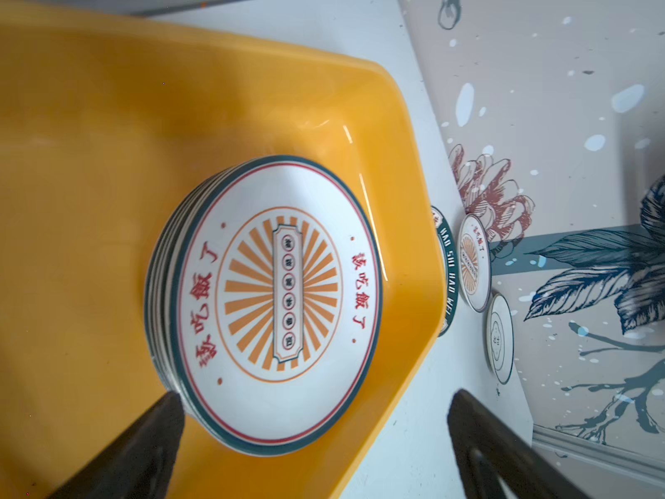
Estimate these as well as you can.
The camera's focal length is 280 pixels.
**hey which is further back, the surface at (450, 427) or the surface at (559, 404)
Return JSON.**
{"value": "surface at (559, 404)"}

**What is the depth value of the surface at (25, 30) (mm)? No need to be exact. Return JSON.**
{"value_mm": 86}

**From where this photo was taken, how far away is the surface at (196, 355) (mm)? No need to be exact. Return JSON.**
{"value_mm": 141}

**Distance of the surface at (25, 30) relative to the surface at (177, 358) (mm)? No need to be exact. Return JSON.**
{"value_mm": 128}

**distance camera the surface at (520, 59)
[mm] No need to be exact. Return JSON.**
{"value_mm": 438}

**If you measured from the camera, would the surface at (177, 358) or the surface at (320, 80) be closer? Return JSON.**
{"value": "surface at (177, 358)"}

